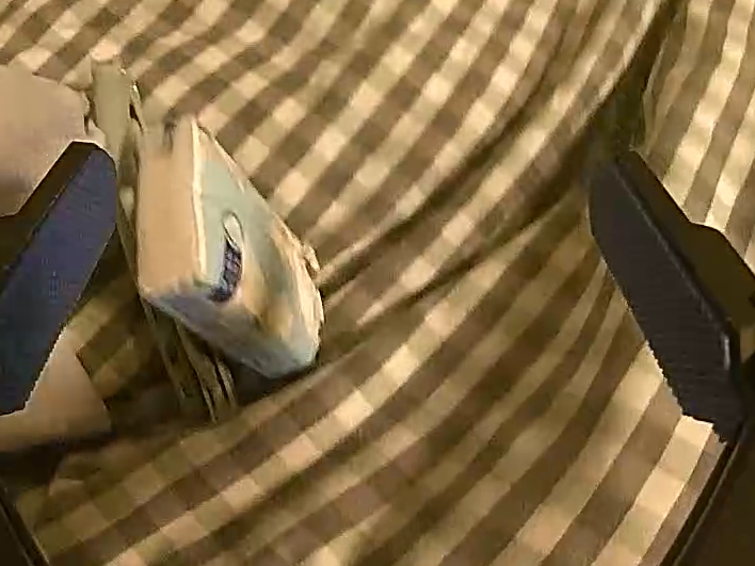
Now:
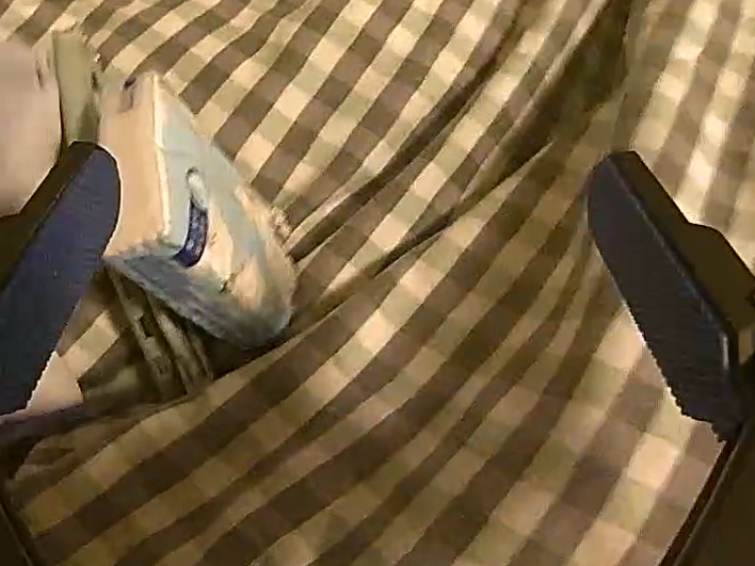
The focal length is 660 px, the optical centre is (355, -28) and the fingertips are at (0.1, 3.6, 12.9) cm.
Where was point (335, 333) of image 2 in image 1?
[362, 364]
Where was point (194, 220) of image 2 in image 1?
[228, 261]
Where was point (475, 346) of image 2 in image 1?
[495, 381]
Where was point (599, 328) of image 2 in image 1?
[619, 371]
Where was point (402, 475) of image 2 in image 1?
[428, 498]
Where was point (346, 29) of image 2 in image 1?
[385, 75]
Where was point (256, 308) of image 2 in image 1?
[285, 341]
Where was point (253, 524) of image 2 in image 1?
[285, 541]
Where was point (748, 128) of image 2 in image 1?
out of view
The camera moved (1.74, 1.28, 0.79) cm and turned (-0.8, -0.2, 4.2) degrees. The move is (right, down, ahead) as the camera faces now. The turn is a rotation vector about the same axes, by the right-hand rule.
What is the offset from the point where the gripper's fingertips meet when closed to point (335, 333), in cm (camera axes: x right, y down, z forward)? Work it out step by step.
Match in image 1: (362, 364)
Lens distortion: too large to triangulate
Depth by eye ≈ 16.1 cm
Right of the camera ≈ -0.5 cm
Down from the camera ≈ 9.9 cm
From the fingertips = (right, down, depth) - fingertips = (-0.5, 9.9, 16.1) - (0.1, 3.6, 12.9) = (-0.6, 6.3, 3.2) cm
Would closing now pinch that exact spot? no
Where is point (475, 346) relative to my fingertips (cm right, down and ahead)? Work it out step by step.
Match in image 1: (495, 381)
Lens distortion: too large to triangulate
Depth by eye ≈ 15.1 cm
Right of the camera ≈ 3.2 cm
Down from the camera ≈ 9.8 cm
From the fingertips = (right, down, depth) - fingertips = (3.2, 9.8, 15.1) - (0.1, 3.6, 12.9) = (3.1, 6.2, 2.2) cm
Would closing now pinch that exact spot? no
